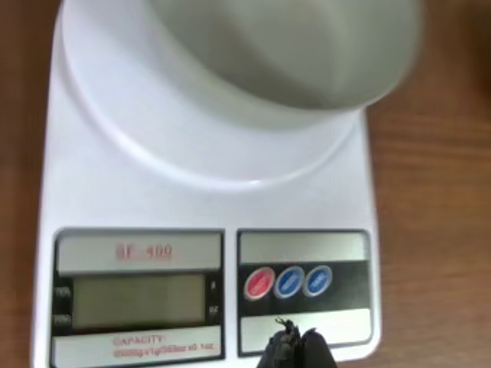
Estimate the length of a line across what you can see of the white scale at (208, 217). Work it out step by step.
Actual size: about 15.1 cm
Edges: (45, 162), (368, 162)
Apparent size = 368 - 45 = 323 px
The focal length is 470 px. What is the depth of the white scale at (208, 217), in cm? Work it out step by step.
Depth = focal length * actual size / apparent size = 470 * 15.1 / 323 = 22.0 cm
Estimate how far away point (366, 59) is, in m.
0.215
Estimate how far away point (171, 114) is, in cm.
19.9
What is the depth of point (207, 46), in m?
0.211
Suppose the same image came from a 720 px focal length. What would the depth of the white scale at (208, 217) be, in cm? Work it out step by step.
Depth = focal length * actual size / apparent size = 720 * 15.1 / 323 = 33.7 cm
